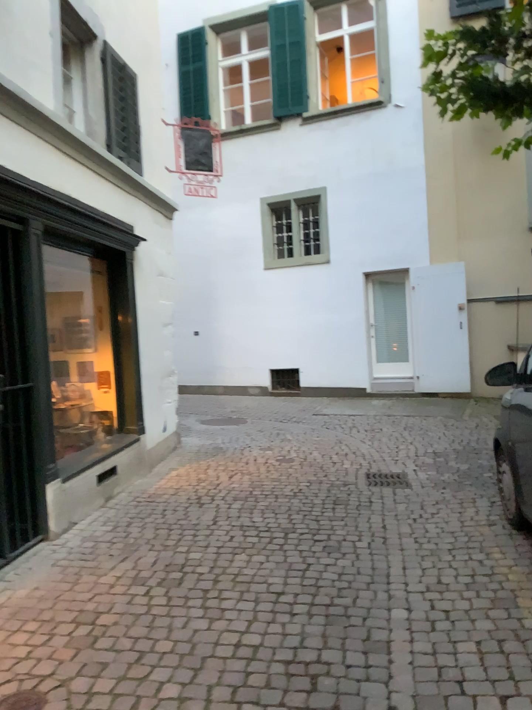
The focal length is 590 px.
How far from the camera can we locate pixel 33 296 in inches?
160

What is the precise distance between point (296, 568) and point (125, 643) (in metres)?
1.12

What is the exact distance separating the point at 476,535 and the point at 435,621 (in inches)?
45.9

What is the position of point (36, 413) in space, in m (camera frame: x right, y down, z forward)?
(-1.60, 0.46, 4.11)

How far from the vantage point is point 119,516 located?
439 cm

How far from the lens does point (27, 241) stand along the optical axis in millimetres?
4043

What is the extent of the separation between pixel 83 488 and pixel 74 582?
4.26ft

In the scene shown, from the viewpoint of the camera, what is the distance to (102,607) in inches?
117

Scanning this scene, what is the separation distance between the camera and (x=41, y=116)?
4.26 metres

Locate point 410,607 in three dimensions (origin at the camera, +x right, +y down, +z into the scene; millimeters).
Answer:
(712, 1274, 2879)

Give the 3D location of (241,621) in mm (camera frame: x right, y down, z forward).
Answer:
(-113, 1302, 2793)

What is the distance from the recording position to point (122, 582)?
10.7ft

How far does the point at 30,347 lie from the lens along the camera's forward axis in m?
4.06

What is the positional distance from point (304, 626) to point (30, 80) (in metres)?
3.94

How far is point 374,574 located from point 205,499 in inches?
72.7

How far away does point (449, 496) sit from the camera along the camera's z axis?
4.59 metres

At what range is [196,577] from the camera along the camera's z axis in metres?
3.31
